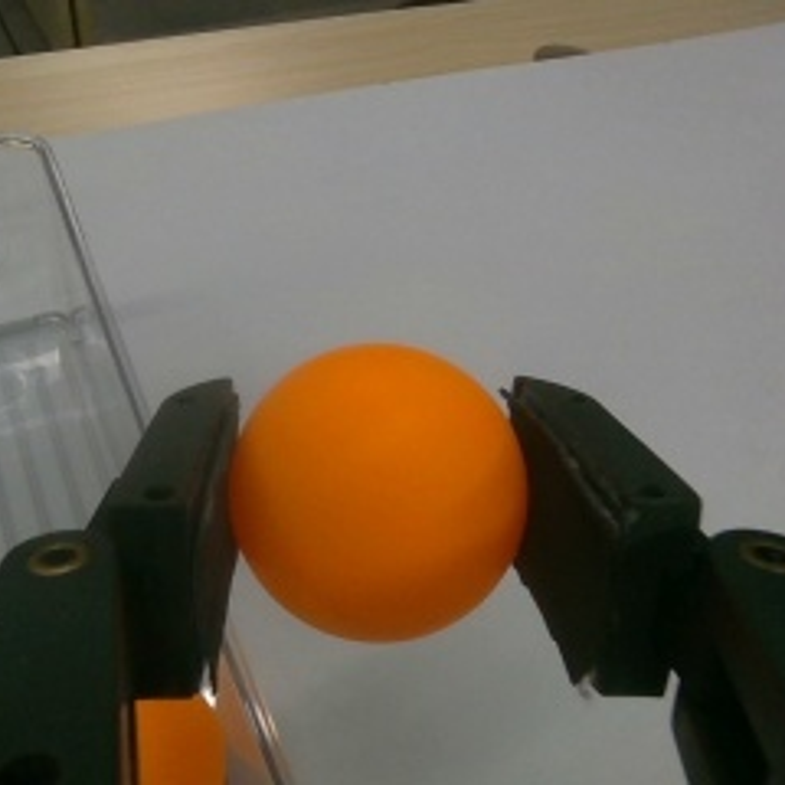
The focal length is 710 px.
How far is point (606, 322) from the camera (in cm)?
28.8
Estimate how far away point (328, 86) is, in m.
0.392
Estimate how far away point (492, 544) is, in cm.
8.0
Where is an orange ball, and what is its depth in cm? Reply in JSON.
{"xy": [377, 469], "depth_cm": 7.5}
